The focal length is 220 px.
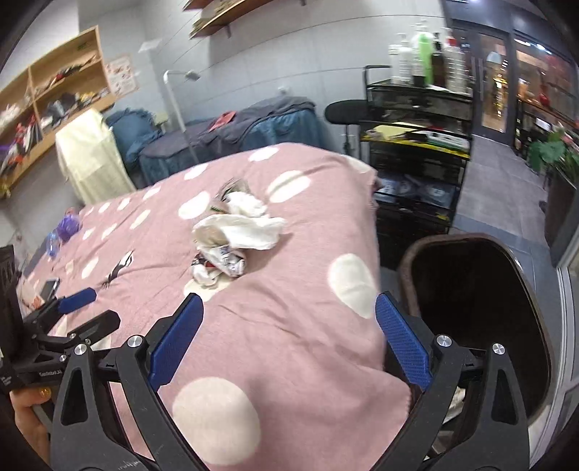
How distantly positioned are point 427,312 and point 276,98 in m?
1.28

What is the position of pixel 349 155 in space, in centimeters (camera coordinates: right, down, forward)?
(33.4, -44.5, 117.0)

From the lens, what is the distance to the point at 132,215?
0.50m

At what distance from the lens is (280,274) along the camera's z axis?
0.692 feet

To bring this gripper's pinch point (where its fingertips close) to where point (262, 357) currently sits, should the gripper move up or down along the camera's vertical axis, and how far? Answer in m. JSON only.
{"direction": "down", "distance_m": 0.053}

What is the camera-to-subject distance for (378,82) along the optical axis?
1.859 feet

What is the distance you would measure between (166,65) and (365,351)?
298.0cm

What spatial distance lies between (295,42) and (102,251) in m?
1.39

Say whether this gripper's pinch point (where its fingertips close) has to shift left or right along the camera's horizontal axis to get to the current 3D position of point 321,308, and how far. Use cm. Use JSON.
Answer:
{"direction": "right", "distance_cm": 2.4}

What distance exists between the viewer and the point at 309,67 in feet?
3.39

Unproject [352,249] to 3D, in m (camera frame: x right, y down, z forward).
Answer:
(0.067, 0.015, 0.234)

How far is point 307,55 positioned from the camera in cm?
98.1

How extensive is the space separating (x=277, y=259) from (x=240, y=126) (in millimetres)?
797

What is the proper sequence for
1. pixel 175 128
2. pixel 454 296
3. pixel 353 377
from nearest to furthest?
pixel 353 377
pixel 454 296
pixel 175 128

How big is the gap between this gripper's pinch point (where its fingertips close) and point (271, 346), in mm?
54

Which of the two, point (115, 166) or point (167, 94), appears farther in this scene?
point (167, 94)

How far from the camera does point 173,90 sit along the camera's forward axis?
195.1 centimetres

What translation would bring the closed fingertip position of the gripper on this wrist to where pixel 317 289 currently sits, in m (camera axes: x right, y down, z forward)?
(0.022, 0.011, 0.060)

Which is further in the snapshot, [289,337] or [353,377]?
[289,337]

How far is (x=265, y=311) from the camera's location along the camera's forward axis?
0.18 m

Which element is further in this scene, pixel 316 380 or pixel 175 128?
pixel 175 128

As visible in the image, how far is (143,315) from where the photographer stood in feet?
0.69

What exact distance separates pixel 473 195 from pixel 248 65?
84.03 inches

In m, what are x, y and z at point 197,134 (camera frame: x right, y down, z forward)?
(-0.513, -0.547, 1.059)

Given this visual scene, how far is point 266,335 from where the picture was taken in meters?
0.16

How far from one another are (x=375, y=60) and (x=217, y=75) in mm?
1323

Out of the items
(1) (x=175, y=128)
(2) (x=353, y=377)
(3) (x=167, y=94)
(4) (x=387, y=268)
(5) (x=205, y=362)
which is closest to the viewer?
(2) (x=353, y=377)
